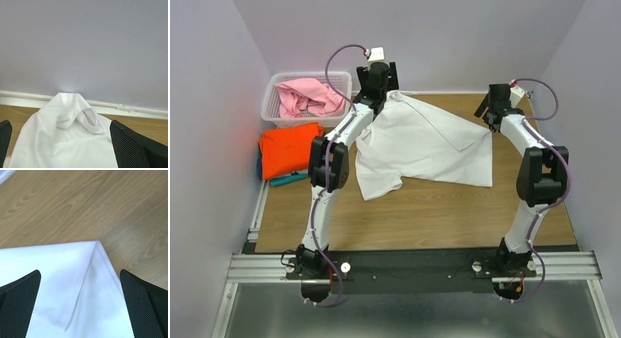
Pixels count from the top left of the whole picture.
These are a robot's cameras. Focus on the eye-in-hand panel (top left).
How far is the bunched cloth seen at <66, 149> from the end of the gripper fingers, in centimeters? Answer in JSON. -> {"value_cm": 18.2}
